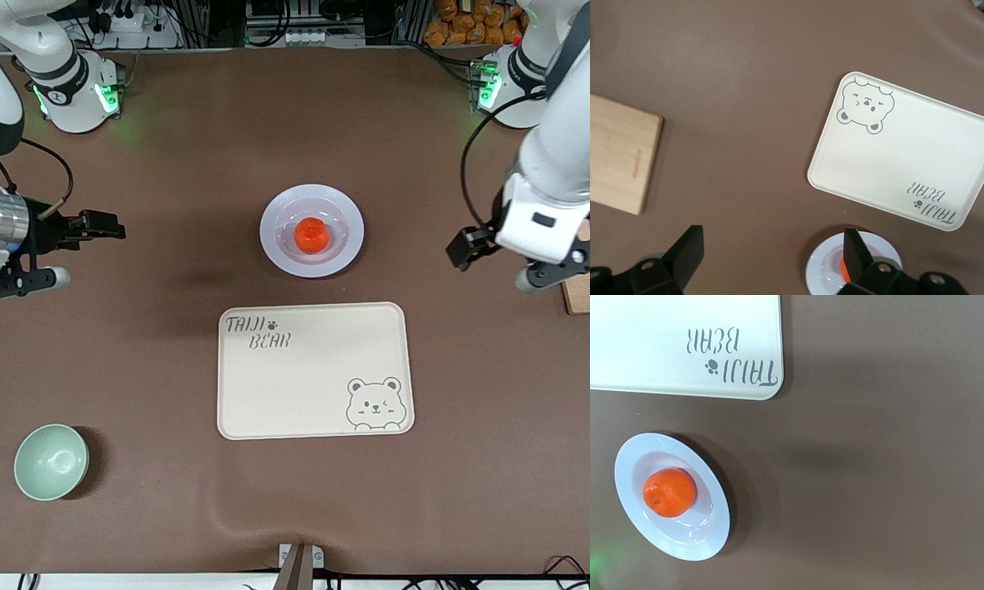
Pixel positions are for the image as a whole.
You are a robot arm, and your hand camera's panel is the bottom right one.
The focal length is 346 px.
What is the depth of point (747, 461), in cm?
49.1
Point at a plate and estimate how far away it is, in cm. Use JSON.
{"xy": [630, 452], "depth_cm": 52.2}
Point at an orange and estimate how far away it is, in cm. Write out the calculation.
Location: (670, 492)
Edge pixels: (652, 509), (688, 473)
Apparent size = √((688 − 652)² + (509 − 473)²) = 51 px
Real size ≈ 7.4 cm
Depth = focal length × real size / apparent size = 346 × 7.4 / 51 = 50.2 cm
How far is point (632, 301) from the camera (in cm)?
45.9
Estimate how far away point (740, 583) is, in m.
0.596
